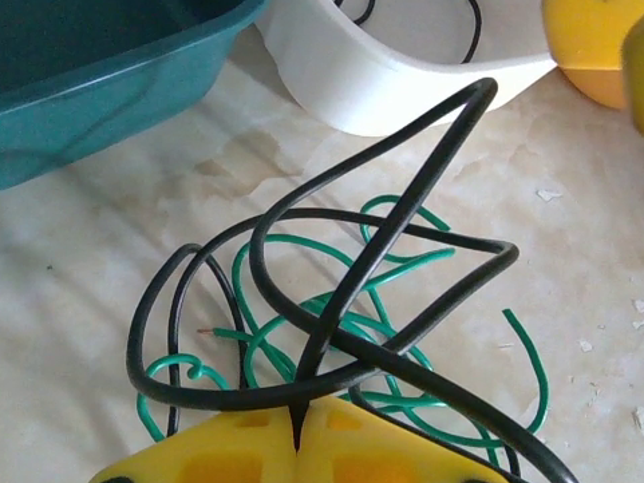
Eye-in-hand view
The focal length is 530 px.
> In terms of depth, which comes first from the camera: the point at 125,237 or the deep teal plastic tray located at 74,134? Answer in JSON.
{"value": "deep teal plastic tray located at 74,134"}
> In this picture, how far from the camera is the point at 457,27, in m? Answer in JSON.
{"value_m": 0.302}
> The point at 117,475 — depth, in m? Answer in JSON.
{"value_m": 0.064}
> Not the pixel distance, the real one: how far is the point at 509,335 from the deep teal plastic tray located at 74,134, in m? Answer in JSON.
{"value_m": 0.194}
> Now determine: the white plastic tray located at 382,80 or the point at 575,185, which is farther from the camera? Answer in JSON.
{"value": "point at 575,185"}
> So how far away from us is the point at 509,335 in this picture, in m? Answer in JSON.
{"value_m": 0.238}
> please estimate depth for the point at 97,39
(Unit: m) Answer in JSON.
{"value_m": 0.214}
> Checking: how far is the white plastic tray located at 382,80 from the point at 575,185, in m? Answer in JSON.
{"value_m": 0.153}
